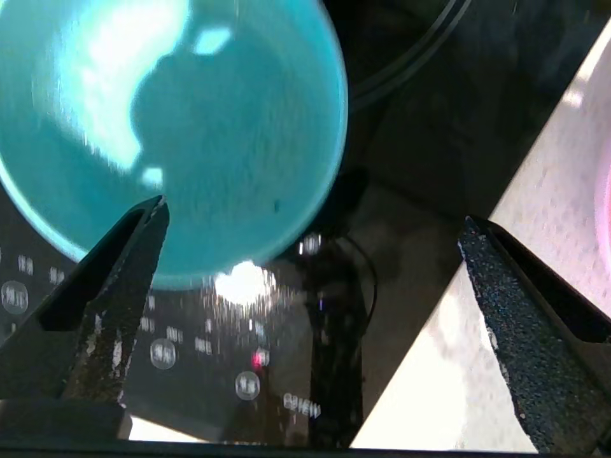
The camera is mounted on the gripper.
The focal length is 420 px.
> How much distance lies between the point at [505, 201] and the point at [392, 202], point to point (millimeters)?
55mm
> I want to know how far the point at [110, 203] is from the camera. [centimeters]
15.7cm
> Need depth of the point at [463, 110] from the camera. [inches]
7.5in
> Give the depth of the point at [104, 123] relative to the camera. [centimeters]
15.8cm
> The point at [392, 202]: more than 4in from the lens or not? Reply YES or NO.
YES
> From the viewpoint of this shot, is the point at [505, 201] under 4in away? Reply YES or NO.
NO
